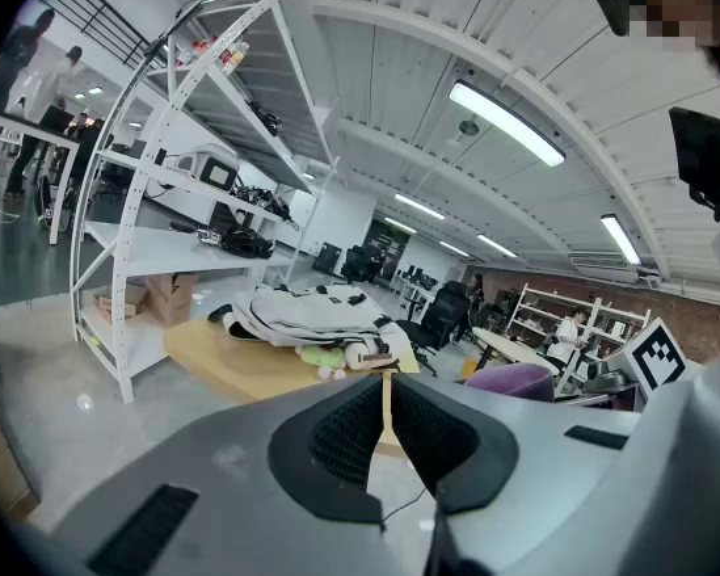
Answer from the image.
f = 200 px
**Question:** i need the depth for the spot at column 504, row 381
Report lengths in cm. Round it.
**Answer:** 17

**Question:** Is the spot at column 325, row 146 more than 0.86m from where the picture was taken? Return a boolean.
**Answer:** true

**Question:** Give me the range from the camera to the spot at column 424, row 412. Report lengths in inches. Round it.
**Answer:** 3

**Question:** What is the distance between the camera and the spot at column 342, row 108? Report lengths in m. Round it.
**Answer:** 2.38

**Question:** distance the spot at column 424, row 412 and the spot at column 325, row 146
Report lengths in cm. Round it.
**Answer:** 225

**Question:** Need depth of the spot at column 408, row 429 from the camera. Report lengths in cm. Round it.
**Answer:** 9

